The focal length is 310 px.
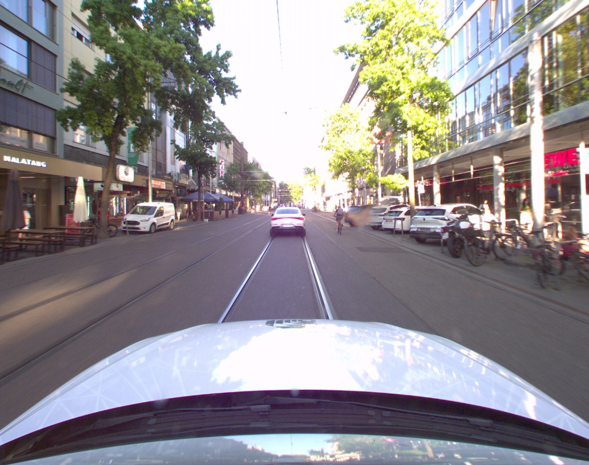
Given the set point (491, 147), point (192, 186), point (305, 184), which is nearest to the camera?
point (491, 147)

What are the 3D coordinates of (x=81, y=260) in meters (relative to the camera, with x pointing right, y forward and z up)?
(-6.35, 9.15, -0.81)

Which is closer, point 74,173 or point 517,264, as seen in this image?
point 517,264

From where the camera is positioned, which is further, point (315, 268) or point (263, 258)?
point (263, 258)

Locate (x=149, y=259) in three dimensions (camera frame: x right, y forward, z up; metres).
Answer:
(-4.33, 9.19, -0.77)

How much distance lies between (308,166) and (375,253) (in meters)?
65.9

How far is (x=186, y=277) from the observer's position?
22.5 ft

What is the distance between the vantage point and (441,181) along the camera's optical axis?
2446 cm

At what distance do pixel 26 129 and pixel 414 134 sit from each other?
19.4 metres

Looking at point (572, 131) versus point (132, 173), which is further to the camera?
point (132, 173)

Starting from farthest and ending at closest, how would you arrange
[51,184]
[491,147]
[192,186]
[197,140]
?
1. [192,186]
2. [197,140]
3. [51,184]
4. [491,147]

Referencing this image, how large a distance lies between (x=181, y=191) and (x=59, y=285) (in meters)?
27.3

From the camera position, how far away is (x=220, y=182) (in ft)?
153

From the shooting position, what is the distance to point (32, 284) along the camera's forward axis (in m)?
6.33

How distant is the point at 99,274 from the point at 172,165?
29.3 metres

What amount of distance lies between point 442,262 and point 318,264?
377 cm

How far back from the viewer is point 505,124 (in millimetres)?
13958

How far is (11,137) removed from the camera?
14120 mm

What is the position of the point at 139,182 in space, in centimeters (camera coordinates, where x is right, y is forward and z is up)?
(-1120, 2172, 360)

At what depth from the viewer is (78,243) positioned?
13.0m

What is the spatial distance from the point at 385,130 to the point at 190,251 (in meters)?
10.4

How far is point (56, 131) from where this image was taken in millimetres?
16593

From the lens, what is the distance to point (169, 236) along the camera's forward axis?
16.6 meters
